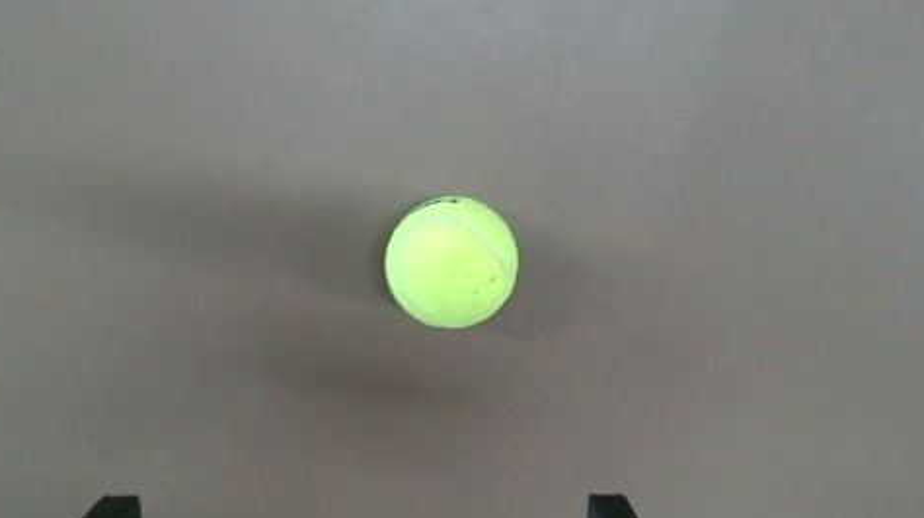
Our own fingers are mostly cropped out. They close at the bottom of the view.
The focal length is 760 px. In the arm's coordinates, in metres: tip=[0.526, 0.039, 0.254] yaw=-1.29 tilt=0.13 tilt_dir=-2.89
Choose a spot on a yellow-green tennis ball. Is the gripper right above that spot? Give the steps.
Yellow-green tennis ball: pixel (451, 263)
Where the gripper would land: (395, 260)
Gap right in the picture ≈ 0.027 m
Gap up in the picture ≈ 0.000 m
Picture right, in the arm's axes = (cos(yaw), sin(yaw)) = (cos(-1.29), sin(-1.29)) = (0.277, -0.961)
Picture up, in the arm's axes = (-sin(yaw), cos(yaw)) = (0.961, 0.277)
Move = gap right × picture right + gap up × picture up = 0.027 × (0.277, -0.961) + 0.000 × (0.961, 0.277) = (0.007, -0.026) m
New position = tip + move = (0.526, 0.039) + (0.007, -0.026) = (0.533, 0.013) m
Distance to move = √(0.007² + (-0.026)²) = 0.027 m
Lined up (within 0.02 m)? 0.027 ≥ 0.02, so no
